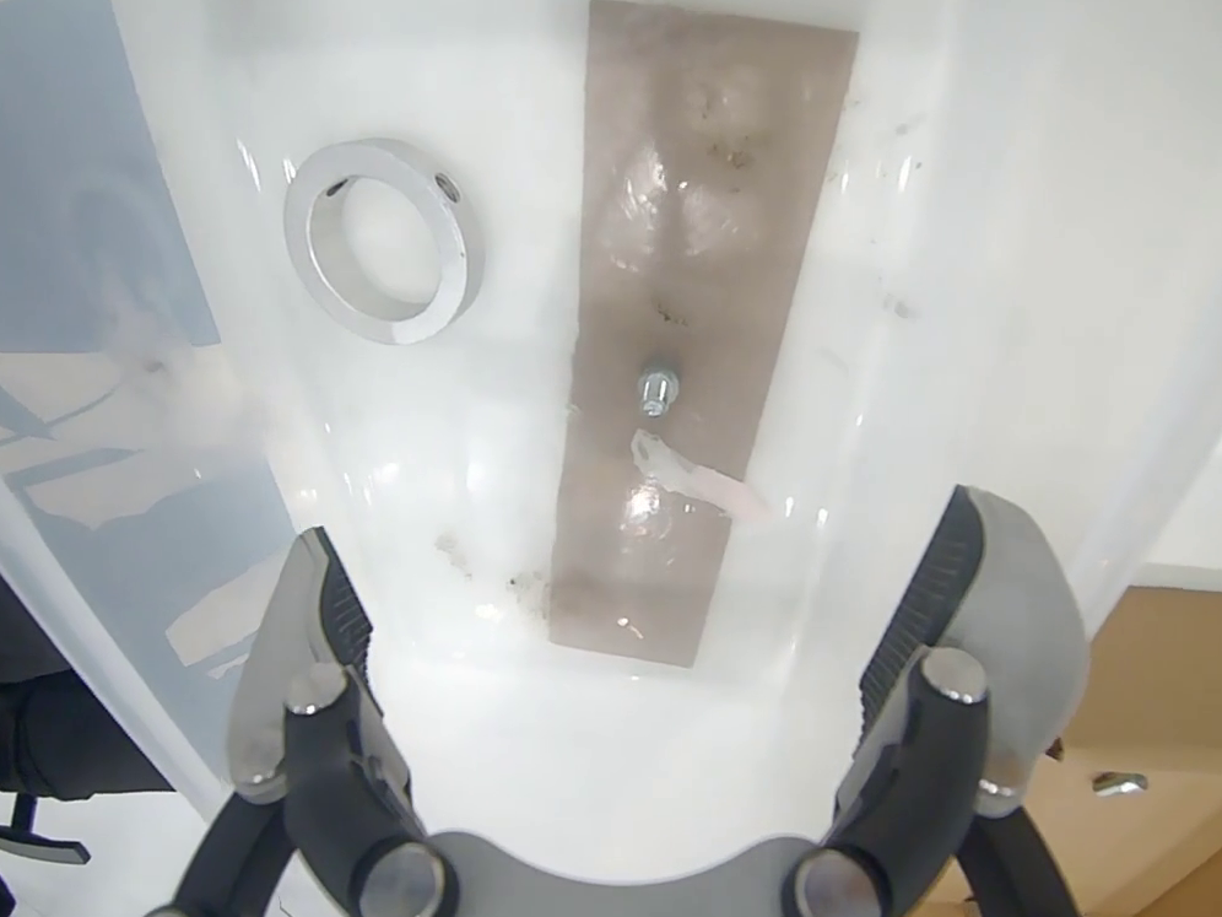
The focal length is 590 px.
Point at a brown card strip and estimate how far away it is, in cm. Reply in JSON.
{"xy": [710, 119], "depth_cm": 13.5}
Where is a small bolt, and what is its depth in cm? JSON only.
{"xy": [657, 389], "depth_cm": 17.7}
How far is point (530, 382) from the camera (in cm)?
18.1
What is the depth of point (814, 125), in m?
0.133
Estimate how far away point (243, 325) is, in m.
0.177
